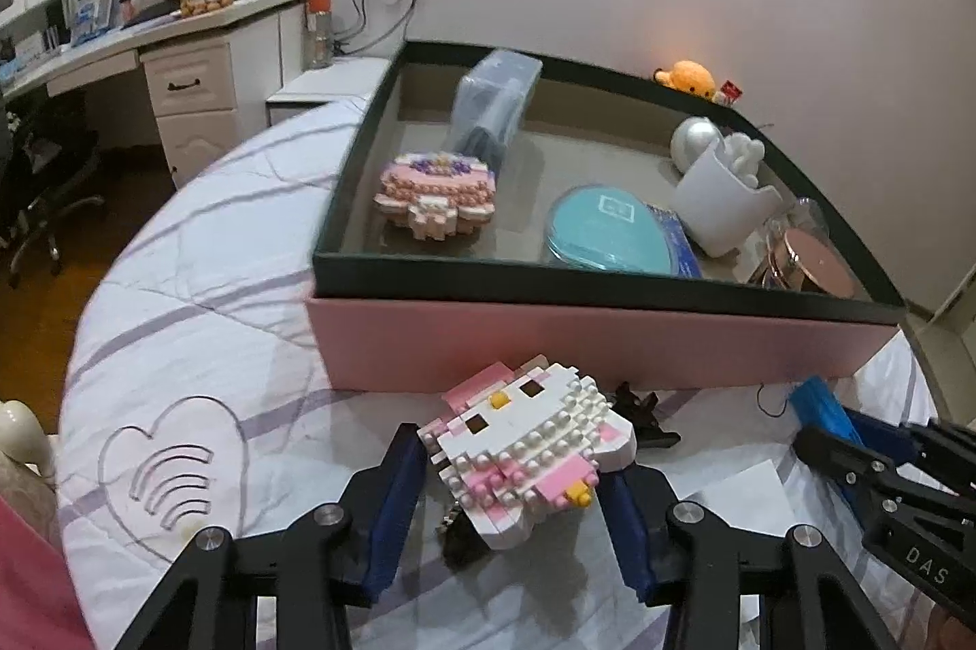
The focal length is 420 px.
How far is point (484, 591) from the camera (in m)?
0.101
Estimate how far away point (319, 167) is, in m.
0.214
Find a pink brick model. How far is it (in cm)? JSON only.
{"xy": [526, 443], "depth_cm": 8.5}
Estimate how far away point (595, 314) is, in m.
0.117
